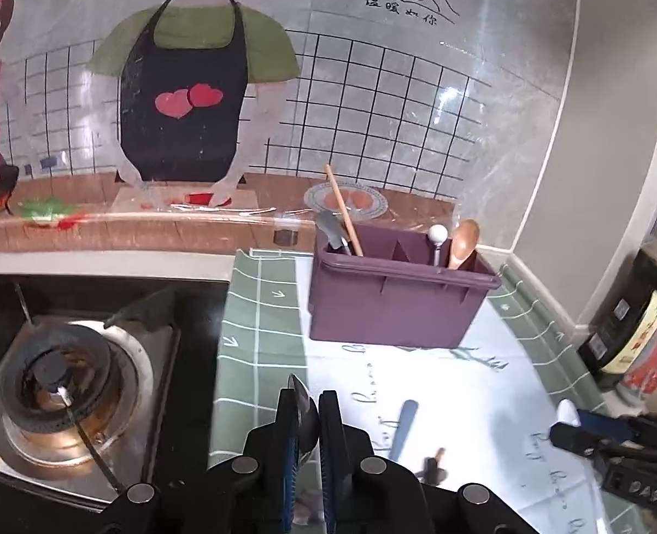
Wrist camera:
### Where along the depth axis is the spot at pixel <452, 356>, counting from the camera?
363mm

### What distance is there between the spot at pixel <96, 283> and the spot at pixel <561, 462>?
586mm

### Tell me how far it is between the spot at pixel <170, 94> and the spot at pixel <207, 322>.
285mm

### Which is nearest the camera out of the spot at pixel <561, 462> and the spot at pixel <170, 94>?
the spot at pixel <561, 462>

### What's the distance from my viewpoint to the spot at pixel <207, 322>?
334mm

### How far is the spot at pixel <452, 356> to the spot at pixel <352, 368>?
129mm

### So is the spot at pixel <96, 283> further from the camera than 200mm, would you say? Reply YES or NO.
YES

